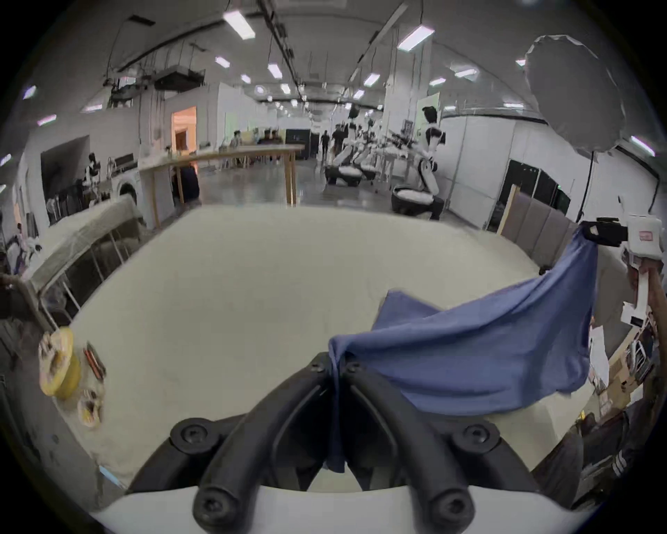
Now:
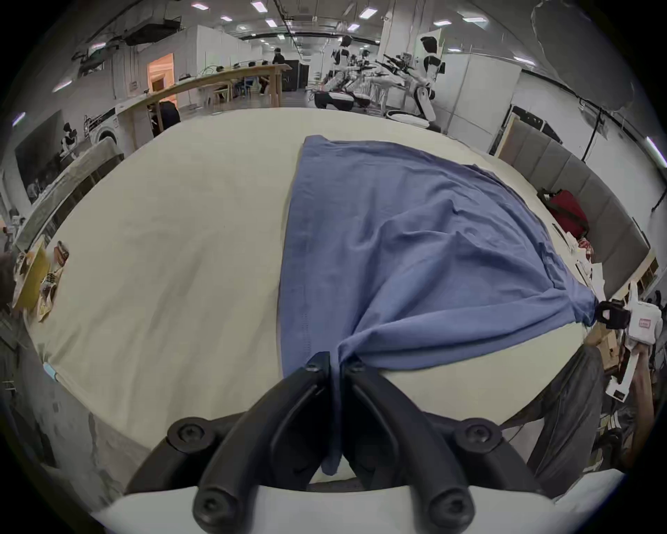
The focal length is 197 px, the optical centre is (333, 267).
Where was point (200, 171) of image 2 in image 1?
[230, 322]
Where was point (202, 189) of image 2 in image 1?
[237, 356]
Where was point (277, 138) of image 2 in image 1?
[296, 276]
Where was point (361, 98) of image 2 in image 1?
[368, 170]
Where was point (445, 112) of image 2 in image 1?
[447, 180]
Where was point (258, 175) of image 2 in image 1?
[286, 345]
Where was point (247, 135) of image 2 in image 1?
[267, 264]
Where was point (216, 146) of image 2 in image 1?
[239, 277]
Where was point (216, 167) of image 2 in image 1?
[245, 321]
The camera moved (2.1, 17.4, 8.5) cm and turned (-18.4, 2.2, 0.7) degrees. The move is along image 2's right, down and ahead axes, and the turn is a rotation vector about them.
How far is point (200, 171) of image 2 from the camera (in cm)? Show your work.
In image 1: (230, 322)
Lens distortion: too large to triangulate
Depth ≈ 28.2 cm
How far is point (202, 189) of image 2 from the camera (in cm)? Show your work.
In image 1: (237, 356)
Lens distortion: too large to triangulate
Depth ≈ 24.3 cm
